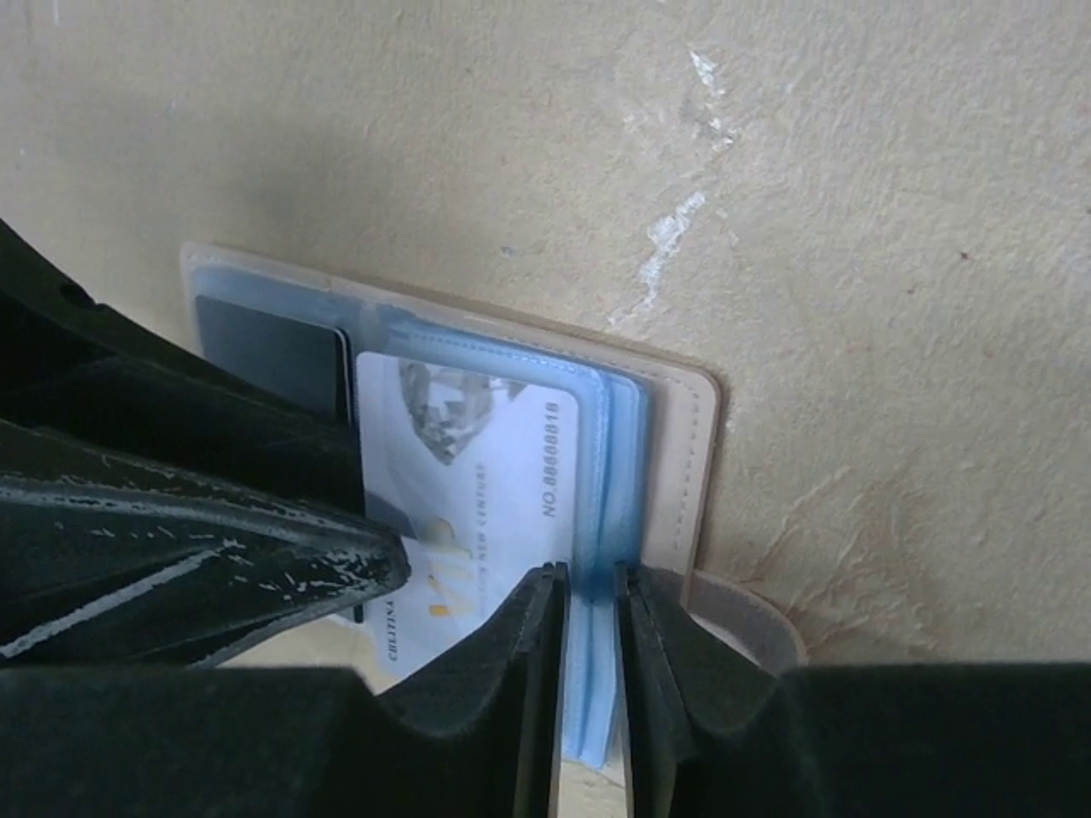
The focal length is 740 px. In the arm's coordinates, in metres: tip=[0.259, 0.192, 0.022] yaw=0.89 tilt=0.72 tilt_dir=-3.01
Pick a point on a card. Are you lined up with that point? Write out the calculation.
Card: pixel (467, 433)
Spot straight below the gripper: (601, 541)
Error right in the picture ~ -0.030 m
Error up in the picture ~ 0.019 m
Picture right, in the arm's axes = (cos(yaw), sin(yaw)) = (cos(0.89), sin(0.89)) = (0.629, 0.777)
Picture up, in the arm's axes = (-sin(yaw), cos(yaw)) = (-0.777, 0.629)
Move = error right * picture right + error up * picture up = -0.030 * (0.629, 0.777) + 0.019 * (-0.777, 0.629) = (-0.034, -0.011) m
Goal = tip + move = (0.259, 0.192) + (-0.034, -0.011) = (0.225, 0.181) m
Length of the move = sqrt((-0.034)**2 + (-0.011)**2) = 0.036 m
Lined up (within 0.02 m)? 0.036 >= 0.02, so no
